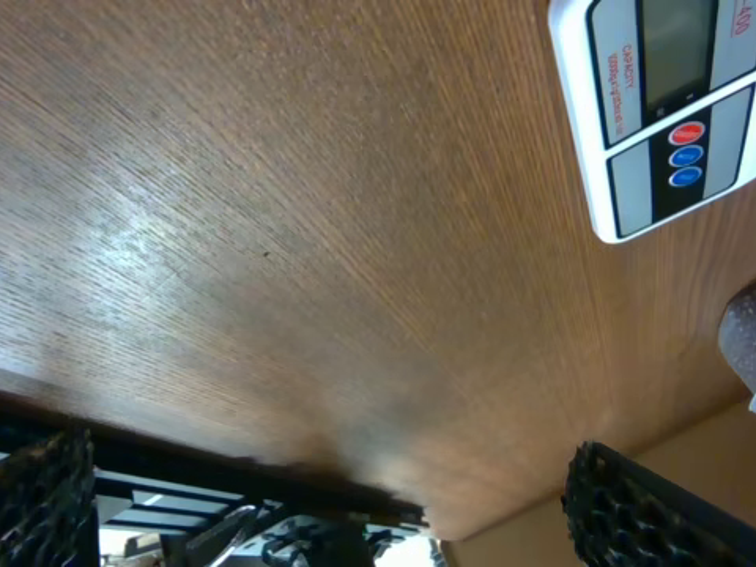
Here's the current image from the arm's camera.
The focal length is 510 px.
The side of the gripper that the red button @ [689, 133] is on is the right.
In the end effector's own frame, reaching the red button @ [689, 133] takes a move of 14.2 cm right, 3.7 cm up and 14.0 cm forward.
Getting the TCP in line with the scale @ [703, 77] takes 13.1 cm right and 5.9 cm up.
